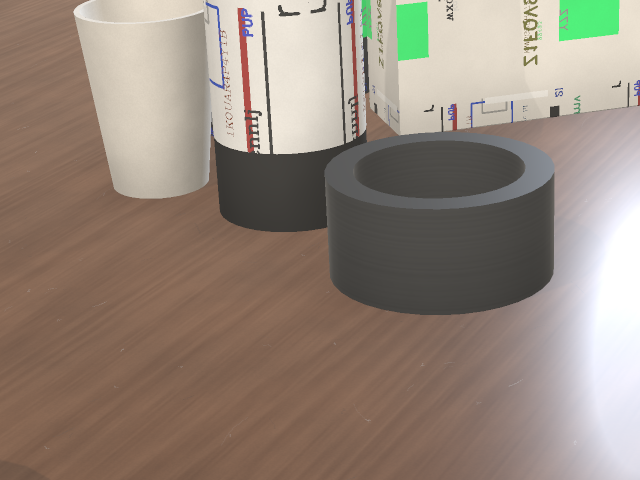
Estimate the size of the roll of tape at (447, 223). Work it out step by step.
True size ≈ 9.8 cm
Endpoints: (327, 223), (553, 223)
Size in the image = 553 - 327 = 226 px
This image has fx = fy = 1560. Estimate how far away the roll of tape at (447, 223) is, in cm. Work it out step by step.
Depth = focal length × true size / size in the image = 1560 × 9.8 / 226 = 67.6 cm
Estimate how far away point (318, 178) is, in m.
0.75
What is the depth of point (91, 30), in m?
0.78
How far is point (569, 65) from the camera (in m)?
0.89
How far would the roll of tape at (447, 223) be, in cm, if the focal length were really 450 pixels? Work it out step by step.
Depth = focal length × true size / size in the image = 450 × 9.8 / 226 = 19.5 cm
